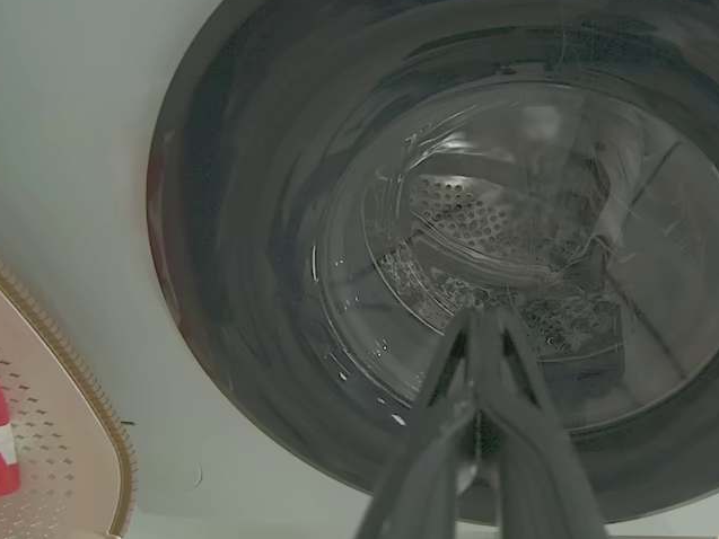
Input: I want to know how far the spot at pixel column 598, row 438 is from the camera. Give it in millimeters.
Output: 430 mm.
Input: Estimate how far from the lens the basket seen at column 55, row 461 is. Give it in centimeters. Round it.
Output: 48 cm.
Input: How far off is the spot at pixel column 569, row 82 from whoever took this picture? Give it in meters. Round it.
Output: 0.30 m.
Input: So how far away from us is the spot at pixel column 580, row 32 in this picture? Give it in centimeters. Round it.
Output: 27 cm.
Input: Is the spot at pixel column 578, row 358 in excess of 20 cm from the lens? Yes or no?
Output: Yes.
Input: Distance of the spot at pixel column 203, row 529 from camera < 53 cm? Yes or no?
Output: No.
